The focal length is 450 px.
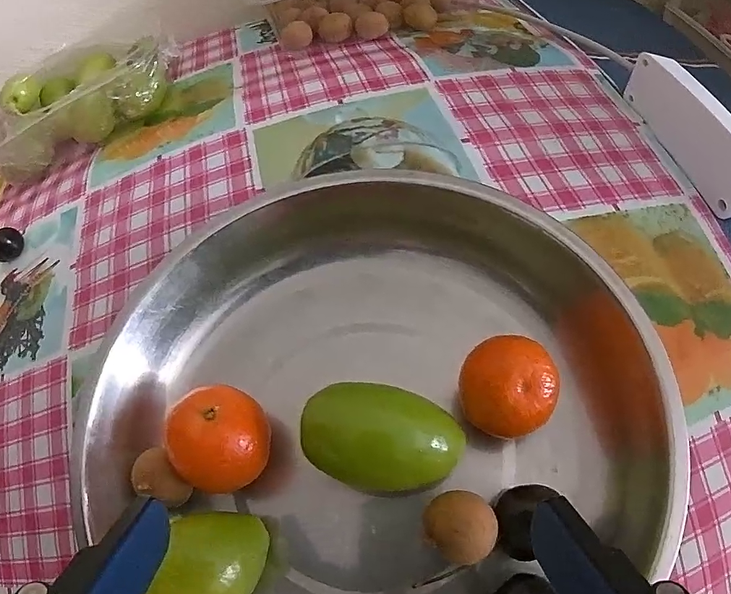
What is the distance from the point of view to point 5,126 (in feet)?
0.931

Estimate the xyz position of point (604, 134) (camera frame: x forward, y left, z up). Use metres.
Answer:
(0.242, -0.151, 0.110)

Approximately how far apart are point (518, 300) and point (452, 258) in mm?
34

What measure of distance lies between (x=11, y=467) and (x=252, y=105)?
0.899ft

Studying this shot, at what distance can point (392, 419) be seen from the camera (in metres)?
0.138

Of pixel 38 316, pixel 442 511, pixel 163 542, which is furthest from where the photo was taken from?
pixel 38 316

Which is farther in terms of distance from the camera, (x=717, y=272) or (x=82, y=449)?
(x=717, y=272)

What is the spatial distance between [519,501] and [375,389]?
0.064m

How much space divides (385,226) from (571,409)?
0.368 ft

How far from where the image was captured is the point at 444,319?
188 millimetres

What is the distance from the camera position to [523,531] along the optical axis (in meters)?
0.128

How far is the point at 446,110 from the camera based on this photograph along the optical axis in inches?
10.11

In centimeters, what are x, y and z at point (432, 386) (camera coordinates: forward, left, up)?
(17.5, -2.7, -3.6)

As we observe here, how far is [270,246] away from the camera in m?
0.198

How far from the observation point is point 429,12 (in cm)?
30.3

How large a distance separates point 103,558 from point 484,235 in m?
0.177

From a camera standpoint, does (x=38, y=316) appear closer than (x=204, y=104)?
Yes

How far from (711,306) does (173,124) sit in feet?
1.170

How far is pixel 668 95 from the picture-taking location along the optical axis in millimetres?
217

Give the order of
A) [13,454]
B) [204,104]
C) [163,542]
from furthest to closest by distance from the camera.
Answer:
[204,104] → [13,454] → [163,542]

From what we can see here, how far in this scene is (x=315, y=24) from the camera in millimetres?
312

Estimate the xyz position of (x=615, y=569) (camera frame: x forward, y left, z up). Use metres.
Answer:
(0.065, -0.051, -0.051)

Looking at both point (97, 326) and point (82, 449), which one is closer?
point (82, 449)
